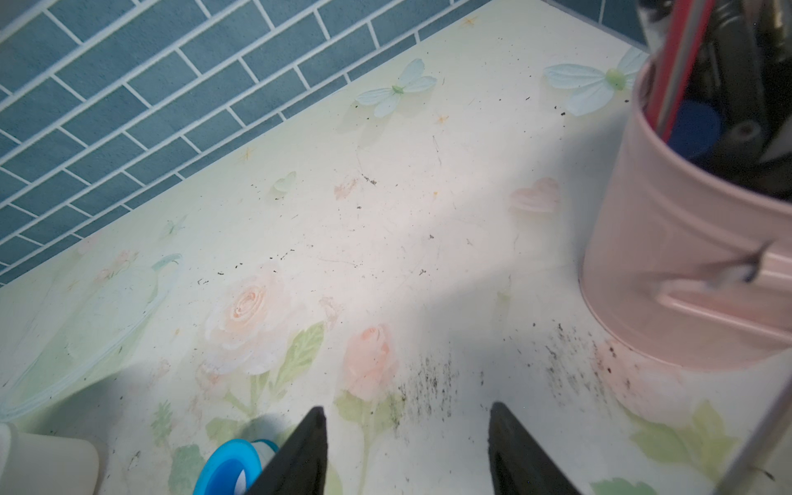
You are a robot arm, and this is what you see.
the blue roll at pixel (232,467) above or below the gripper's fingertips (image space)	below
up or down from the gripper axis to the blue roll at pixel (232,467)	down
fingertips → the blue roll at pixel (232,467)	167mm
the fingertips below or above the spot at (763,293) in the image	below
